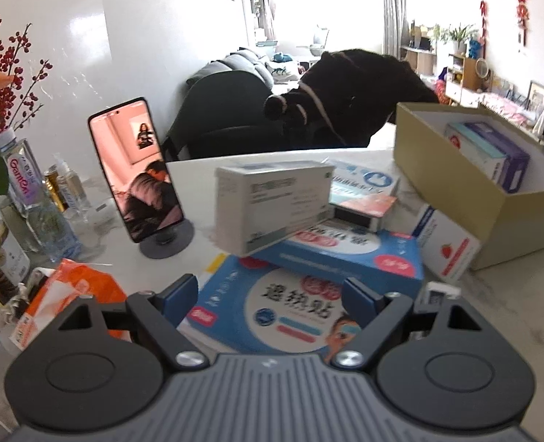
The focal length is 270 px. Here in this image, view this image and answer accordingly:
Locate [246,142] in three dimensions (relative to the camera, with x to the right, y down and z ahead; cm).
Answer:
(-11.0, -34.8, 116.4)

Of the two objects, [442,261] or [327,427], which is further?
[442,261]

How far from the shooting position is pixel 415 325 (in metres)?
0.085

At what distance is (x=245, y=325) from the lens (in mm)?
206

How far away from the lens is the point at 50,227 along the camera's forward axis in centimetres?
30.8

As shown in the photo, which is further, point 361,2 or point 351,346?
point 361,2

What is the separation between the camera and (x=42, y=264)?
0.334 m

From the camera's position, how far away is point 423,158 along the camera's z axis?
0.358 m

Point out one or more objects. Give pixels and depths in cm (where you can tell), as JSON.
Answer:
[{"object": "tan cardboard box", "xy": [451, 195], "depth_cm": 29.7}, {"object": "round stand", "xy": [168, 244], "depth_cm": 35.8}, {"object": "black coat", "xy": [345, 96], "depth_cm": 89.3}, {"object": "strawberry-marked white box", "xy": [447, 249], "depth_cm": 25.0}, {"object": "orange packet", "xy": [74, 293]}, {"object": "flower vase", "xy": [11, 214]}]

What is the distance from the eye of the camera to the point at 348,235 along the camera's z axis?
0.848 feet

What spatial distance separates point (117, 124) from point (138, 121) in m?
0.025

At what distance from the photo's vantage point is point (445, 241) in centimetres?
25.4

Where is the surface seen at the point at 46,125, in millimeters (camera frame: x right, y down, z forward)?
(-493, -206, 414)

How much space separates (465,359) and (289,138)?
3.211ft

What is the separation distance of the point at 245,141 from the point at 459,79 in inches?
120.94

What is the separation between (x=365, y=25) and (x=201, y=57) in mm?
3544

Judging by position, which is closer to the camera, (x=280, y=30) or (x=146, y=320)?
(x=146, y=320)

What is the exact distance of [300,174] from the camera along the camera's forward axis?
232mm
